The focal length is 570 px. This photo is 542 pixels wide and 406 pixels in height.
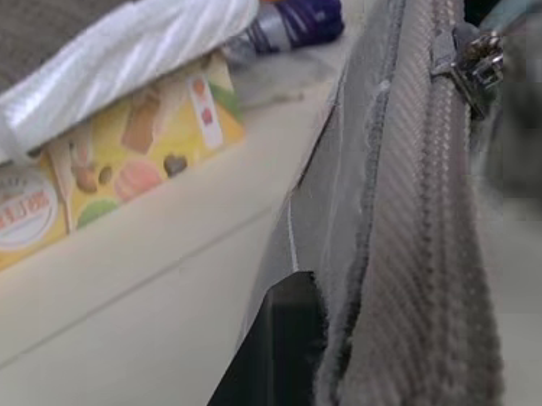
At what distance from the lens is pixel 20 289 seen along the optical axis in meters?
0.279

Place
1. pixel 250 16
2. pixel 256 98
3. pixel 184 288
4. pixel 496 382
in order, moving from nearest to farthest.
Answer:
pixel 496 382 < pixel 184 288 < pixel 250 16 < pixel 256 98

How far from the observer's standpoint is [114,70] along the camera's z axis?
29.3 centimetres

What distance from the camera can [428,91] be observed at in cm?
7.0

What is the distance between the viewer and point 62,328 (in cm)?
24.3

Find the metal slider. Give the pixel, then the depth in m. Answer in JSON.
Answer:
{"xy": [466, 49], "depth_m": 0.072}

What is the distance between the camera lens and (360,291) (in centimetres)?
6.2

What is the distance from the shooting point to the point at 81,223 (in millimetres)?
319

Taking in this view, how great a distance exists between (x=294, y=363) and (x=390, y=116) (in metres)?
0.032

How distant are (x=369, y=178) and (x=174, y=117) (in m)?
0.285

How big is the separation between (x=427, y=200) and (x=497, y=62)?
0.072ft

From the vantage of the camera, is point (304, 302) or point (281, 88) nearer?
point (304, 302)

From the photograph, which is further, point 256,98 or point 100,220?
point 256,98

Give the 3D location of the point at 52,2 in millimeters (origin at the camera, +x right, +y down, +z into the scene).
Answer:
(-101, -93, 270)

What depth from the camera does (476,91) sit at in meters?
0.070

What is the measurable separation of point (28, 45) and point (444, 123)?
0.245 metres

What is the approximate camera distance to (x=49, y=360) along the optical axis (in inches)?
8.86

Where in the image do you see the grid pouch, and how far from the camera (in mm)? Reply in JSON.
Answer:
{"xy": [416, 260], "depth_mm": 58}

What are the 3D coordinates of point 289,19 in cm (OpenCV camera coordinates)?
(1.5, -15.2, 48.8)
